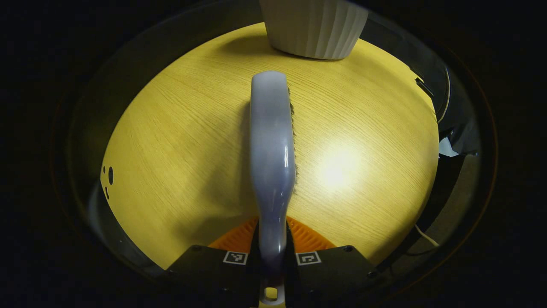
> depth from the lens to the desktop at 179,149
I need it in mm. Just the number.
159
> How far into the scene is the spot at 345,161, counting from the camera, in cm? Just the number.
14.8
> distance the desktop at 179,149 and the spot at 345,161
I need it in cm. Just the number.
21.8
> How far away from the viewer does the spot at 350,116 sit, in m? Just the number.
0.157
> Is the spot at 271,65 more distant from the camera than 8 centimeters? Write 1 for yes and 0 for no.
1
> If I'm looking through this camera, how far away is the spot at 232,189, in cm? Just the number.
14.8
